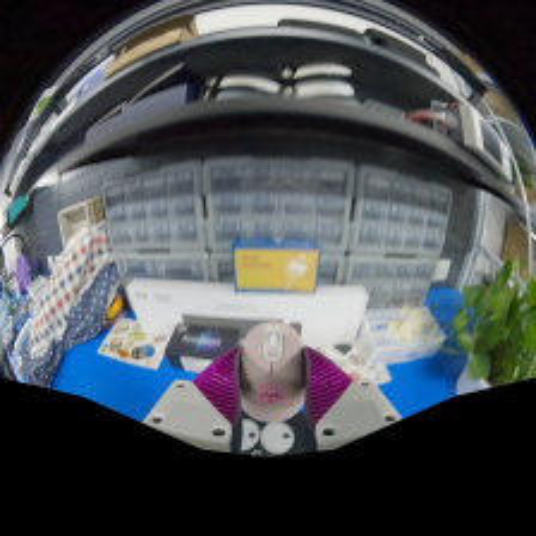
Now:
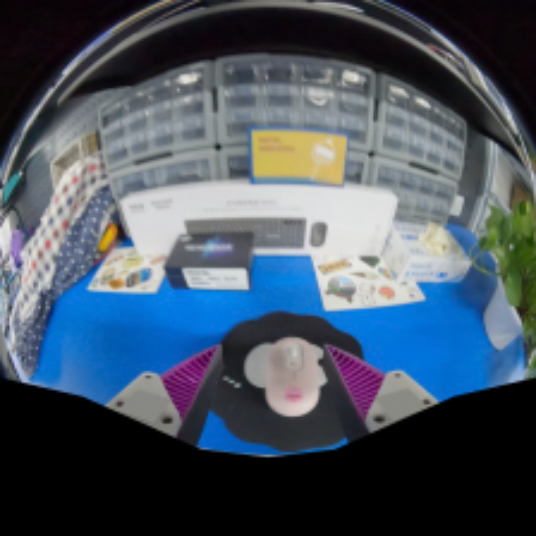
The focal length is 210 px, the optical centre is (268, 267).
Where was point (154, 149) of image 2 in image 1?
[154, 243]
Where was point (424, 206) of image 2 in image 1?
[401, 290]
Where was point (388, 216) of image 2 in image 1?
[359, 311]
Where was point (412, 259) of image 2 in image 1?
[379, 349]
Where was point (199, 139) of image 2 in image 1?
[192, 242]
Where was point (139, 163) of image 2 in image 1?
[142, 253]
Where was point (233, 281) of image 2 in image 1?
hidden
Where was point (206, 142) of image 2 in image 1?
[199, 245]
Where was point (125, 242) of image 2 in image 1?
[130, 314]
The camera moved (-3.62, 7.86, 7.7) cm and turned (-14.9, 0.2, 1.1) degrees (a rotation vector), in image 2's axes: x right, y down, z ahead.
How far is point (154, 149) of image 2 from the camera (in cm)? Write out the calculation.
Same point in image 1: (154, 243)
Lens distortion: too large to triangulate
Estimated depth ~ 32.6 cm
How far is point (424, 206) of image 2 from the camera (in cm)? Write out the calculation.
Same point in image 1: (401, 290)
Lens distortion: too large to triangulate
Estimated depth ~ 38.7 cm
